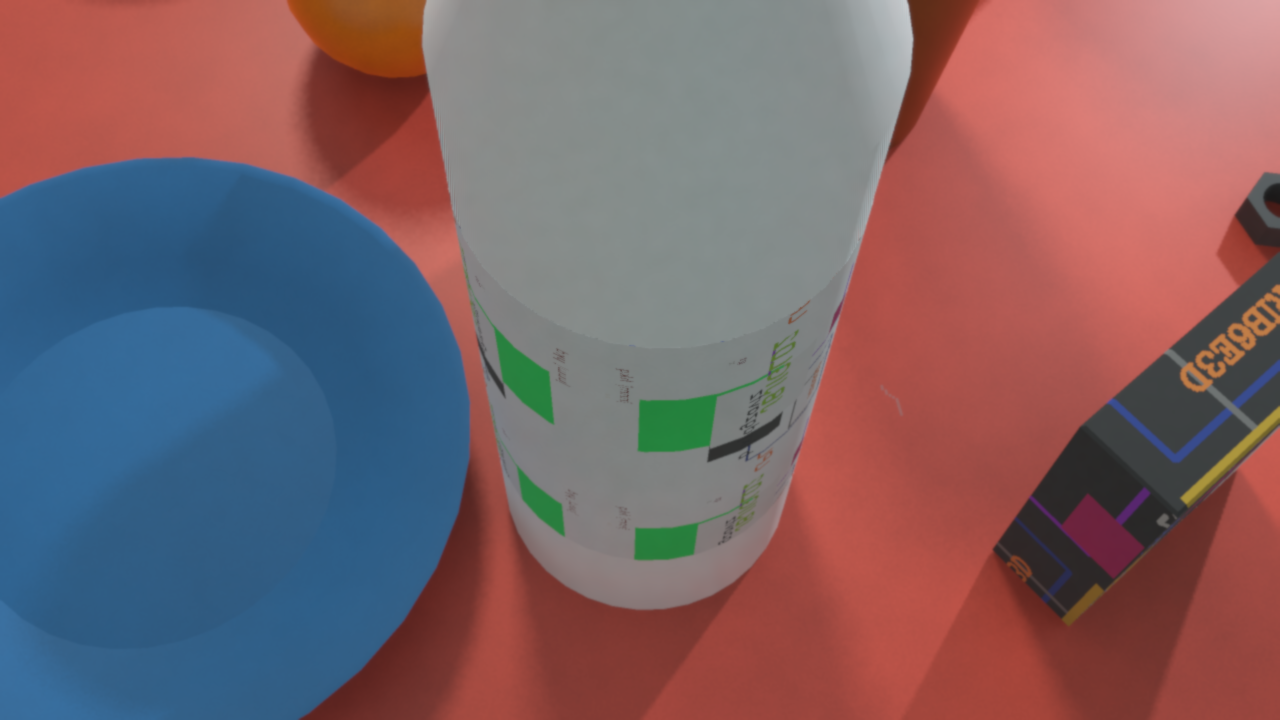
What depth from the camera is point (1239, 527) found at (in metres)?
0.386

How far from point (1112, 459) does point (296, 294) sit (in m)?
0.222

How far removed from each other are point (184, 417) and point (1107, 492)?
23.9cm

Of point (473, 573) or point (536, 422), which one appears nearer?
point (536, 422)

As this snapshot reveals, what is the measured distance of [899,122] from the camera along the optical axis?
42.2 cm

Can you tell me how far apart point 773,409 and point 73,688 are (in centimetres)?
19.4

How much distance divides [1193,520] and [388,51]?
0.258 m

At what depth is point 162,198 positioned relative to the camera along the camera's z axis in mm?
406

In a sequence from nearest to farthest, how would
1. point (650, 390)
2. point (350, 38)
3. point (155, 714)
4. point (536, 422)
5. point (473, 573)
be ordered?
point (650, 390)
point (536, 422)
point (155, 714)
point (473, 573)
point (350, 38)

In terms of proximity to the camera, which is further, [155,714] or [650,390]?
[155,714]

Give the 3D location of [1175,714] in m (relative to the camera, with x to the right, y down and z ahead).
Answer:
(0.135, 0.089, 0.364)

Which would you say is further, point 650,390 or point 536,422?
point 536,422

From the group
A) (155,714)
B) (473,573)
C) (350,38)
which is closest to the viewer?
(155,714)

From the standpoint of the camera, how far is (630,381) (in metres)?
0.252

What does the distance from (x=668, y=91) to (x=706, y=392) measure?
0.254 feet

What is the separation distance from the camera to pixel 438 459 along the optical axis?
37.0 cm

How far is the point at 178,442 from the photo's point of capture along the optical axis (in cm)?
38.8

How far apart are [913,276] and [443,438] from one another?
14.5 centimetres

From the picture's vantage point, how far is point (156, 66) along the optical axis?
0.449 metres

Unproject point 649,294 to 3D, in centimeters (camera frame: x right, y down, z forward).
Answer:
(0.1, -1.0, 22.3)

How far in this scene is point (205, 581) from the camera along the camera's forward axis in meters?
0.371

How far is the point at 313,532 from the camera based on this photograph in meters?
0.378

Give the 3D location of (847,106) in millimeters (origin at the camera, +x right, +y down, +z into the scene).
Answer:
(30, -36, 205)
